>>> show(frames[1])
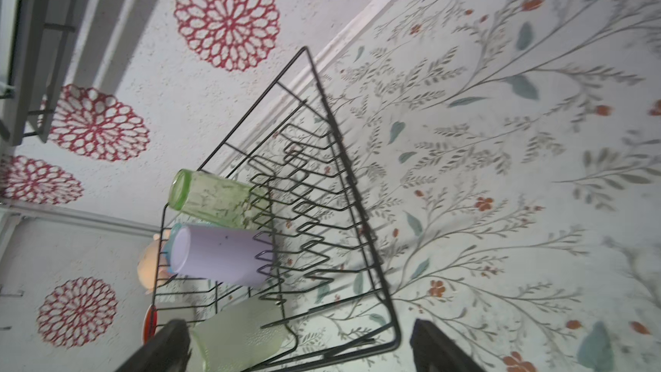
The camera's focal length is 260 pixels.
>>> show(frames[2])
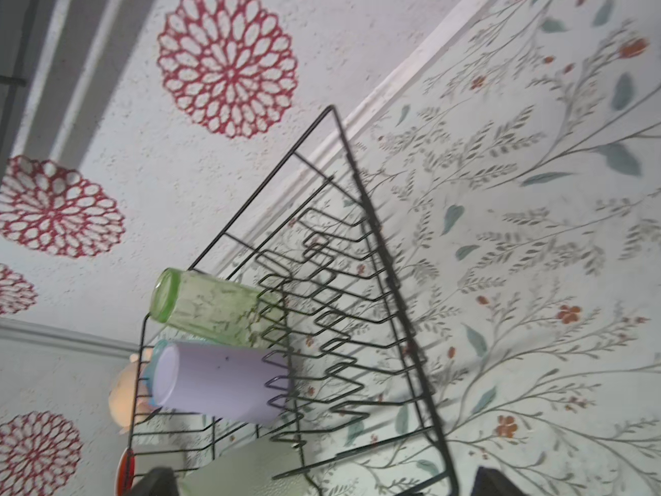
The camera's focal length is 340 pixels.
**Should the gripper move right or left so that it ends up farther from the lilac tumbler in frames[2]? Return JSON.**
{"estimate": "right"}

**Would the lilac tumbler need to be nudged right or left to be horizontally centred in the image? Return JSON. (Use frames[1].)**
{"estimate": "right"}

